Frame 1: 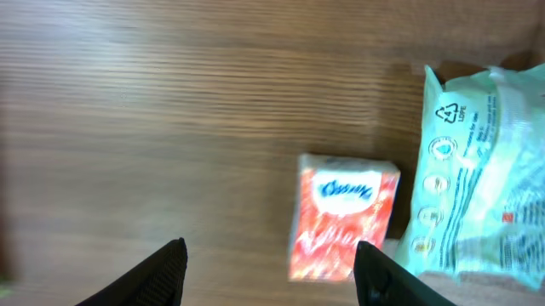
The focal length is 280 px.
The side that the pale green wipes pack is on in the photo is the right.
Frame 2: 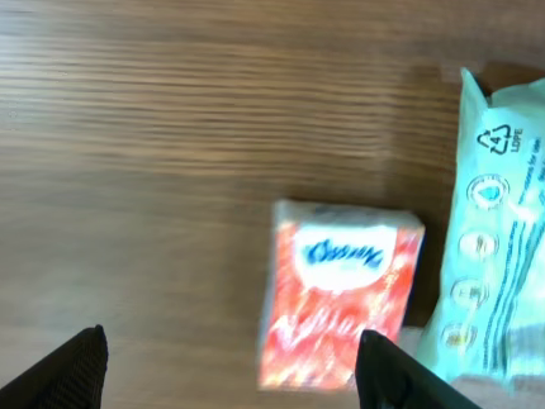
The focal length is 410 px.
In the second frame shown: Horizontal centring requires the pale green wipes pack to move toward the left.
